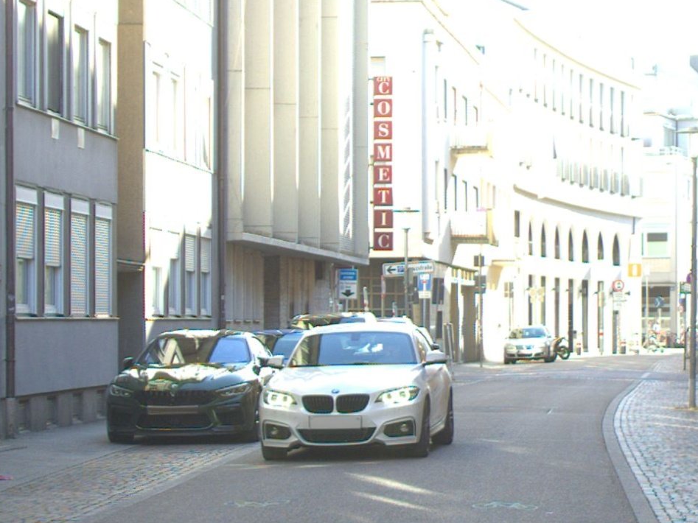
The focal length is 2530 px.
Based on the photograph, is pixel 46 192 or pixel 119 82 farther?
pixel 119 82

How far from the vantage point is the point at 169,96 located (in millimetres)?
40694

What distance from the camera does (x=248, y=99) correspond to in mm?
47706

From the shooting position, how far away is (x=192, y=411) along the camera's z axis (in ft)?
101

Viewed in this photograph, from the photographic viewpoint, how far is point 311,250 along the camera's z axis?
58.9m

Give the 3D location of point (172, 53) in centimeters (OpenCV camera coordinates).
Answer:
(-286, -336, 4108)

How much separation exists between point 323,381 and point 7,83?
21.3ft

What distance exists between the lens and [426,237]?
79890mm

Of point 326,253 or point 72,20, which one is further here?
point 326,253

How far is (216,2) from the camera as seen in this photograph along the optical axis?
1780 inches

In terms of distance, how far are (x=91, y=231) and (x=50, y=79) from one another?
2670 mm

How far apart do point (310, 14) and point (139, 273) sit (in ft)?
52.2

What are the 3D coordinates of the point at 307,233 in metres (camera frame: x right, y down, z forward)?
(-0.90, -0.59, 54.86)

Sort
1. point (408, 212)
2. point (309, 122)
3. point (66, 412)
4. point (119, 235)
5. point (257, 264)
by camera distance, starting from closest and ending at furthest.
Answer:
point (66, 412) < point (119, 235) < point (257, 264) < point (309, 122) < point (408, 212)

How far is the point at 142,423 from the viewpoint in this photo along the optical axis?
1215 inches

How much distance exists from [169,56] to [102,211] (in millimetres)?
5680

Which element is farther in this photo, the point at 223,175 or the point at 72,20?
the point at 223,175

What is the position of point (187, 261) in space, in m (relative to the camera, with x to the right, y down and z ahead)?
(-2.69, 0.01, 42.18)

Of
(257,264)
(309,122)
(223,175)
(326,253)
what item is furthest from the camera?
(326,253)

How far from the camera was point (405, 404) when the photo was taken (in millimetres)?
26073

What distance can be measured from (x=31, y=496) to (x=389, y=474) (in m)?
3.36

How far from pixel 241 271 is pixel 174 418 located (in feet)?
53.9

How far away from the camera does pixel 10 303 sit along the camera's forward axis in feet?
100
